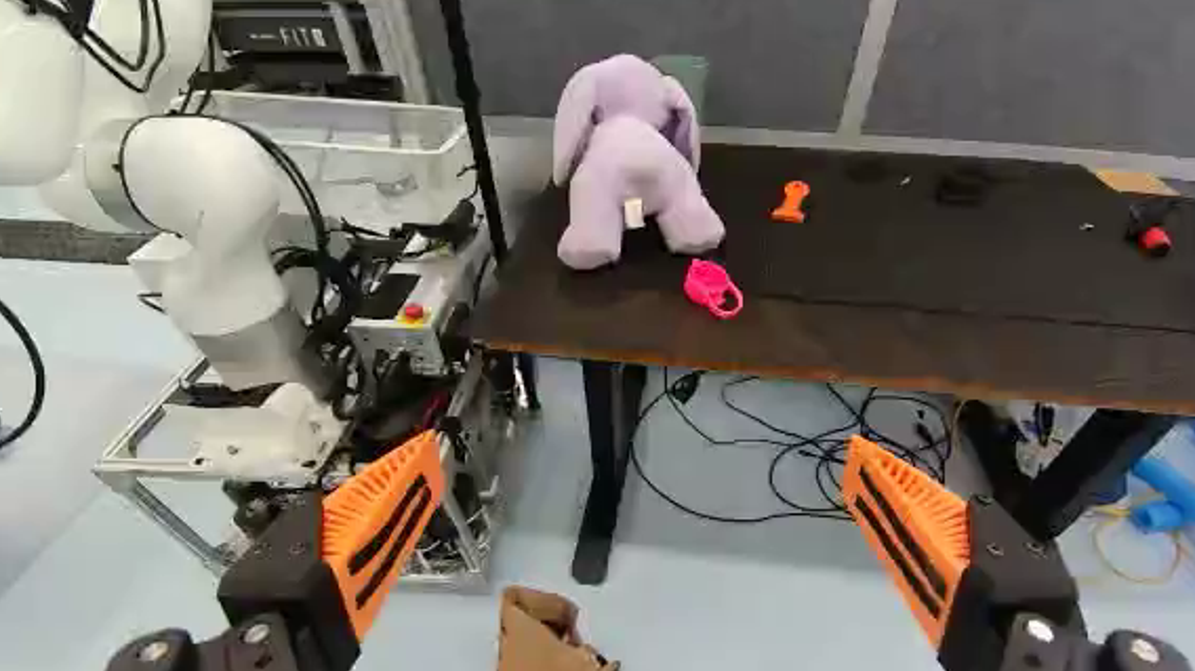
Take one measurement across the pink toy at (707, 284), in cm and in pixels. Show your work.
Actual size ≈ 7.6 cm
Edges: (687, 271), (742, 306)
Size in the image = sqrt((742 - 687)^2 + (306 - 271)^2) = 65 px
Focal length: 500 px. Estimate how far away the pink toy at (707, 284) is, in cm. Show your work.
Distance from the camera = focal length * actual size / size in the image = 500 * 7.6 / 65 = 58.5 cm
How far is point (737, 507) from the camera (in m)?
1.106
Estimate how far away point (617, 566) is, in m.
1.005
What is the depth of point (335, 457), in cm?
67.4
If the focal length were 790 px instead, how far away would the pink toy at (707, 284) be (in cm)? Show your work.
Distance from the camera = focal length * actual size / size in the image = 790 * 7.6 / 65 = 92.4 cm
